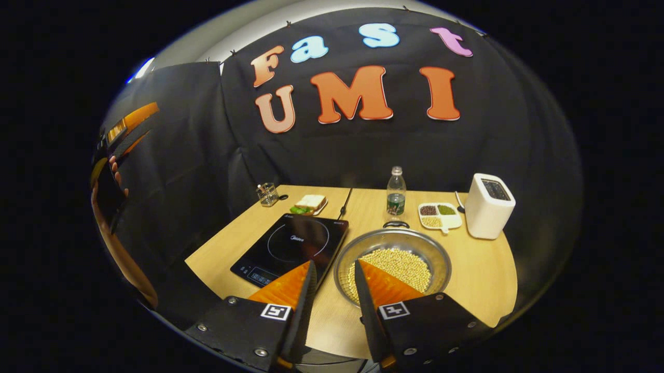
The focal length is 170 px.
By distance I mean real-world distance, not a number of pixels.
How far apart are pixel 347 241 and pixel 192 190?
40.15 inches

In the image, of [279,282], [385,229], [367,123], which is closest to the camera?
[279,282]

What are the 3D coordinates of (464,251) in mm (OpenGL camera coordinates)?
(401, -212, -356)

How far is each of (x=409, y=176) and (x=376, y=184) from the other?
18.7 cm

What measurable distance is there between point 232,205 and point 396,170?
1.078m

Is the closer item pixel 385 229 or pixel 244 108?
pixel 385 229

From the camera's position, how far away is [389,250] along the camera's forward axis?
41.4 centimetres

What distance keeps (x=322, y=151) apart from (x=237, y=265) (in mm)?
712

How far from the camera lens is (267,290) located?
0.086 meters

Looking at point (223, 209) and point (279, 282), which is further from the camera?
point (223, 209)

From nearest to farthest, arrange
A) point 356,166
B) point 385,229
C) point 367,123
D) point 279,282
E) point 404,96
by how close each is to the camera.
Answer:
point 279,282 < point 385,229 < point 404,96 < point 367,123 < point 356,166

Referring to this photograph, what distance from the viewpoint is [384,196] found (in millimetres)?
758

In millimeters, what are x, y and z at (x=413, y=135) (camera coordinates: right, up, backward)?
(376, 290, -670)

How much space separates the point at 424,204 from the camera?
618 millimetres

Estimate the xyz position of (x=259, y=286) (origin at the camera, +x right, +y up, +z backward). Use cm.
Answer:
(-17.6, -26.2, -30.9)

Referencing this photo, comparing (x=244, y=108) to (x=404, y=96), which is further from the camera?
(x=244, y=108)

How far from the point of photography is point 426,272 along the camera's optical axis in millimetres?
318

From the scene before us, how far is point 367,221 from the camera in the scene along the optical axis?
0.605 m

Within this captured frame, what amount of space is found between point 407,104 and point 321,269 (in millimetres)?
766

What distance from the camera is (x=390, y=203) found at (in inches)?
20.08

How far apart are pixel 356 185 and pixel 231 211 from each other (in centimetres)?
92.2

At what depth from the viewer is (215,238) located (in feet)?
1.799

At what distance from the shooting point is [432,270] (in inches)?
12.26
